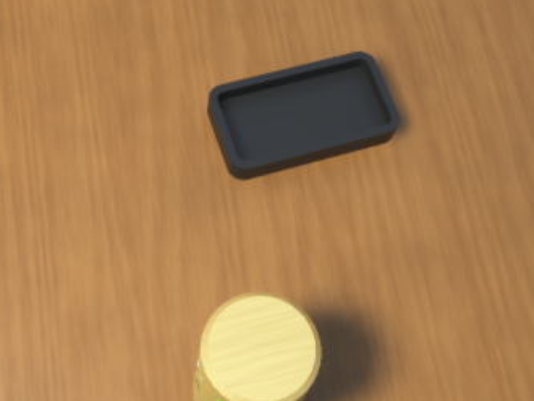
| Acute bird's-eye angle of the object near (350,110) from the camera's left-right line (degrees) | 19 deg |
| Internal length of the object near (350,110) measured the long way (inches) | 5 inches |
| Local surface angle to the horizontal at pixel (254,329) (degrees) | 0 deg |
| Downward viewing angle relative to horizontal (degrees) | 65 deg |
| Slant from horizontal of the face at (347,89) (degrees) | 0 deg |
